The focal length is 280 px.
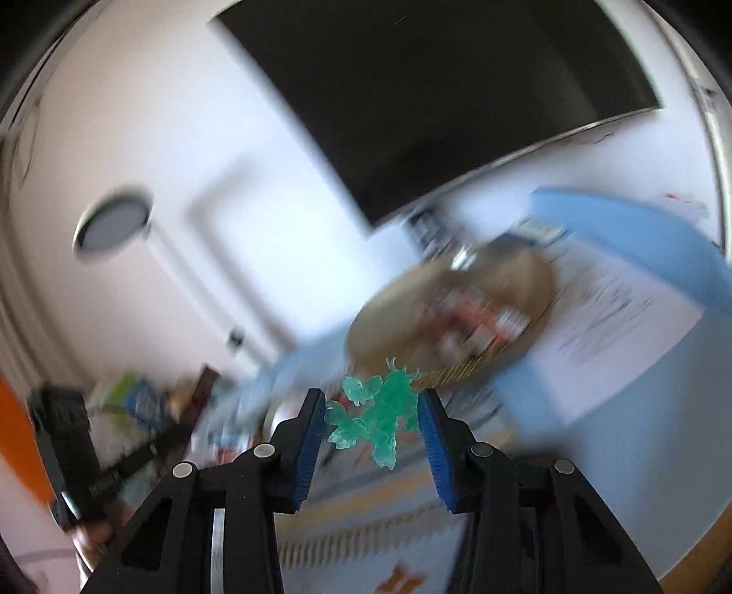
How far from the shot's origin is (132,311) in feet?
1.784

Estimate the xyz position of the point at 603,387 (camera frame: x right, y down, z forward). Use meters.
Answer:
(0.205, 0.058, 0.177)

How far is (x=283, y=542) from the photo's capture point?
23.0 centimetres

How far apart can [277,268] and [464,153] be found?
0.399m

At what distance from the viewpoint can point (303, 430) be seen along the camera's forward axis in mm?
89

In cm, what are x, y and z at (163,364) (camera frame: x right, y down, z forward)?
(-56.3, 12.0, 61.5)

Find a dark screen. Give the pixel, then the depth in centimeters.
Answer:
(435, 92), 31.9 centimeters

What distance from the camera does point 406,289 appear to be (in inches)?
17.32

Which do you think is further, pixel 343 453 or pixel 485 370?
pixel 343 453

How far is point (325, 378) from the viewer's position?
18.51 inches

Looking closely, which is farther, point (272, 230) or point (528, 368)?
point (272, 230)

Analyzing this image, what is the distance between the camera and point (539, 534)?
49mm

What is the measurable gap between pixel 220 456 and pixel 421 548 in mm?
369

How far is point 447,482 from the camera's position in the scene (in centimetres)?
7.0

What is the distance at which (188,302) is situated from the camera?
54.5 centimetres

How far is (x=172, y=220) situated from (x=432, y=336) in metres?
0.560

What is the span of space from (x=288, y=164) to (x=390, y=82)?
9.17 inches

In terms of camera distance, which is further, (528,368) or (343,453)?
(343,453)
